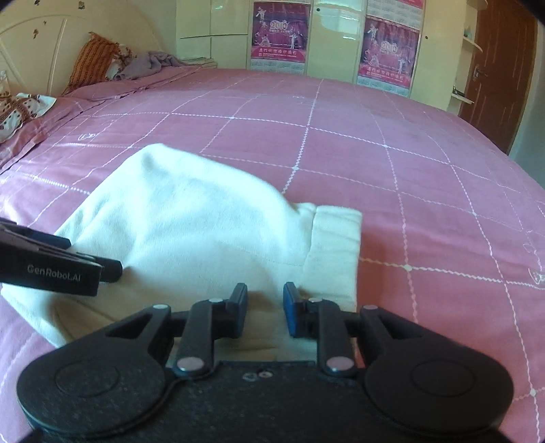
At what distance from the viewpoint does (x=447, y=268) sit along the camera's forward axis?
0.744 feet

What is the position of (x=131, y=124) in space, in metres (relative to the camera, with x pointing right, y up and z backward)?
(-0.308, 0.247, -0.478)

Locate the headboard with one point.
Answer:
[31, 51]

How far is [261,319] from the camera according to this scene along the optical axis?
0.474ft

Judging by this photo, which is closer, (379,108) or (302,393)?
(302,393)

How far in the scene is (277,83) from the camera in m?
0.842

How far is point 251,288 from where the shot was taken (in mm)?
160

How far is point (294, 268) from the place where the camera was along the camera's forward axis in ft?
0.549

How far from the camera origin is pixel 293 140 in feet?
1.366

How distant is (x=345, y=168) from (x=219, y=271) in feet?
0.906

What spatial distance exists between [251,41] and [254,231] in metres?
1.797

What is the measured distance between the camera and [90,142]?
0.432 metres

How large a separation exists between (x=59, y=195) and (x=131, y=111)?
367 millimetres

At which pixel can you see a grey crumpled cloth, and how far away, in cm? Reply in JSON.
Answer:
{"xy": [150, 63], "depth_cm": 94.1}

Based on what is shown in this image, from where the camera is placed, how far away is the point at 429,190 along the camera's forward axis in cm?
34.4

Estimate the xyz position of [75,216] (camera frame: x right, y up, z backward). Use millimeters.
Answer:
(-219, 19, -229)

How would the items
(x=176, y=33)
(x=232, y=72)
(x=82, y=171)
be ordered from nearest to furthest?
(x=82, y=171)
(x=232, y=72)
(x=176, y=33)

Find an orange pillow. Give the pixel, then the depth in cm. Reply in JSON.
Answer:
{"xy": [94, 60], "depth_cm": 73.0}

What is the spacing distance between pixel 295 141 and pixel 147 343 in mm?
407

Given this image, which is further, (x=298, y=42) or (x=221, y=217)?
(x=298, y=42)

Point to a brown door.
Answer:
(501, 68)

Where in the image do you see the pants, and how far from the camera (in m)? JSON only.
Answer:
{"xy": [337, 245], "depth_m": 0.169}
